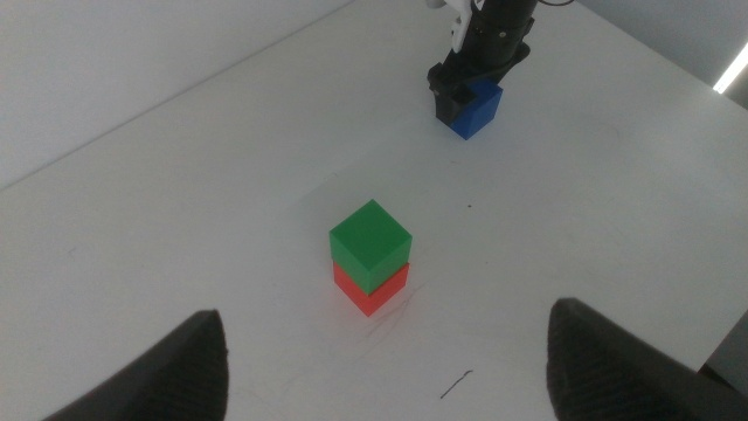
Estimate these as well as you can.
Sideways move to line up with the green cube at (369, 240), please. In millimeters, please. Roughly is fine. Return JSON. Use signs: + is right.
Answer:
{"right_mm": -7}
How far does the TCP still need to travel forward to reach the level of the green cube at (369, 240), in millimeters? Roughly is fine. Return JSON.
Answer:
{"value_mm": 293}
What's the fingertip-to-target distance if the target is the small dark scratch at (469, 372), in millimeters? Roughly is fine. Return JSON.
Answer:
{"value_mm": 397}
